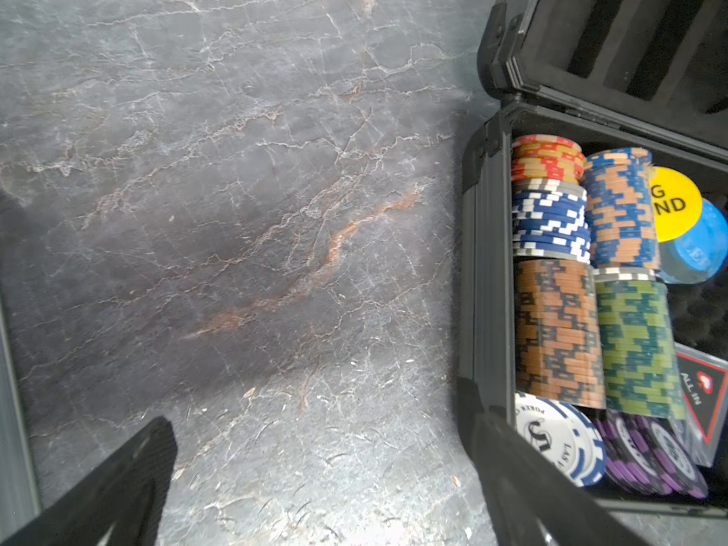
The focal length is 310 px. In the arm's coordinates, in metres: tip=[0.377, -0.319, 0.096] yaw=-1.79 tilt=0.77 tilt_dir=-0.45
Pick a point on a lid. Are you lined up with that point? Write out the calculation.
Lid: pixel (651, 61)
Spot straight below the gripper: (291, 399)
Error right in the picture ≈ 0.233 m
Error up in the picture ≈ 0.199 m
Picture right, in the arm's axes = (cos(yaw), sin(yaw)) = (cos(-1.79), sin(-1.79)) = (-0.217, -0.976)
Picture up, in the arm's axes = (-sin(yaw), cos(yaw)) = (0.976, -0.217)
Move = error right * picture right + error up * picture up = 0.233 * (-0.217, -0.976) + 0.199 * (0.976, -0.217) = (0.144, -0.271) m
New position = tip + move = (0.377, -0.319) + (0.144, -0.271) = (0.521, -0.590) m
Distance to move = sqrt(0.144^2 + (-0.271)^2) = 0.307 m
Lined up (within 0.02 m)? 0.307 >= 0.02, so no
